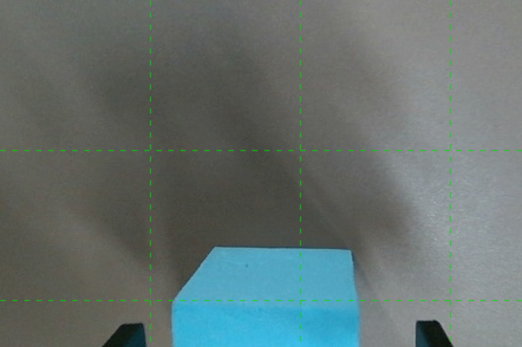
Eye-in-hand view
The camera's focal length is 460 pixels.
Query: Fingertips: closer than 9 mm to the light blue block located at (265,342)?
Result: No
